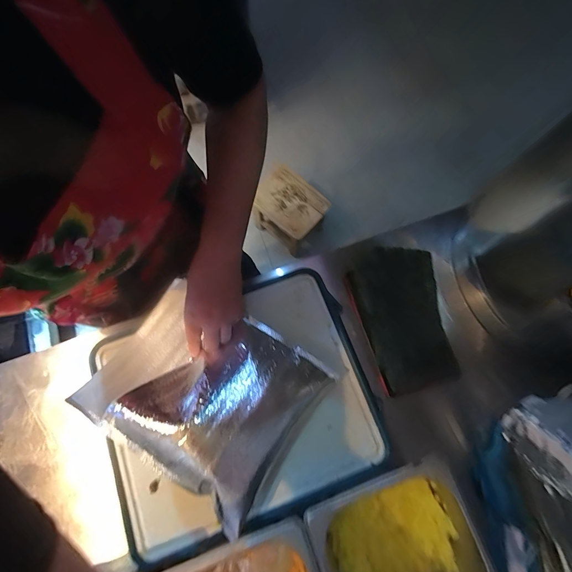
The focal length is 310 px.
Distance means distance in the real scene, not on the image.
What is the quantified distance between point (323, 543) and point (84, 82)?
0.47 meters

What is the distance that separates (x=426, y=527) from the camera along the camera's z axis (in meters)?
0.39

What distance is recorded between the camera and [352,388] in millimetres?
455

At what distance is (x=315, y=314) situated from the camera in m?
0.48

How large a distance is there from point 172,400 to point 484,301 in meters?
0.47

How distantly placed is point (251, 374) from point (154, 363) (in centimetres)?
15.2

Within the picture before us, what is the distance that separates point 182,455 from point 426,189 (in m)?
1.38

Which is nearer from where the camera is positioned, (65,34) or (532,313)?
(65,34)

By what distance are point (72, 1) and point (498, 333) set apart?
0.58 meters

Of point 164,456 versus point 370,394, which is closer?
point 164,456

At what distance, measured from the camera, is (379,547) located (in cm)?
38.0

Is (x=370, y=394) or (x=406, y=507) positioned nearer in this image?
(x=406, y=507)

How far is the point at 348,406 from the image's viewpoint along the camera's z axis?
17.59 inches

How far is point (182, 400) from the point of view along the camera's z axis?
0.39m

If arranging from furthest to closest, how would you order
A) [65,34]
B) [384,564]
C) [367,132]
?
[367,132] → [384,564] → [65,34]

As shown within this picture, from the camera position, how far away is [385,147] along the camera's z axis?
4.800 ft

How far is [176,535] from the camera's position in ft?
1.33

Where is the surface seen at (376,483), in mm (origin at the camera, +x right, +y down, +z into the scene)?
(107, 234, 370)

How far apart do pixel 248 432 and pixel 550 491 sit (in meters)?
0.35

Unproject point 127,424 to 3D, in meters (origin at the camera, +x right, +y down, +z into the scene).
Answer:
(-0.195, 0.171, 0.387)

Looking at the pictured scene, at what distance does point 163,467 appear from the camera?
0.38 m

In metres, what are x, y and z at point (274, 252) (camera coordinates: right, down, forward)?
(-0.051, -0.144, 1.354)

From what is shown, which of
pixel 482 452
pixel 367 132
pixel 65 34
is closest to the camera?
pixel 65 34
